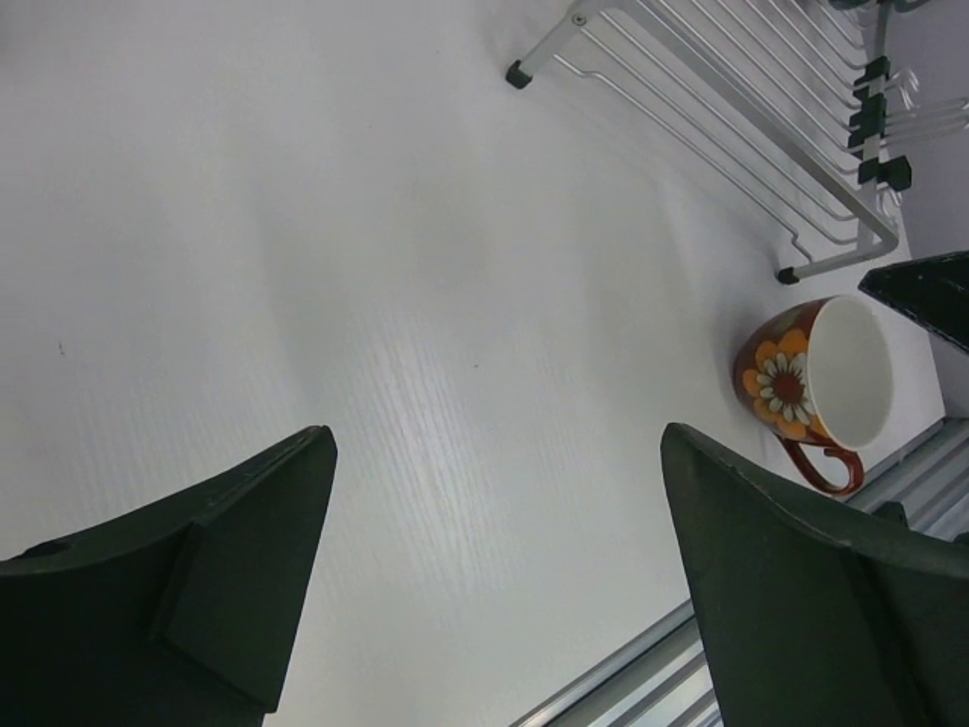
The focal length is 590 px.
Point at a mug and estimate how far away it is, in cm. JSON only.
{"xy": [839, 355], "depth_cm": 46.3}
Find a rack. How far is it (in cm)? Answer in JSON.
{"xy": [778, 82], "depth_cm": 51.4}
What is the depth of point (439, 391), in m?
0.342
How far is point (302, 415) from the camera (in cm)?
30.3
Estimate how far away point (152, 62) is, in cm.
28.0
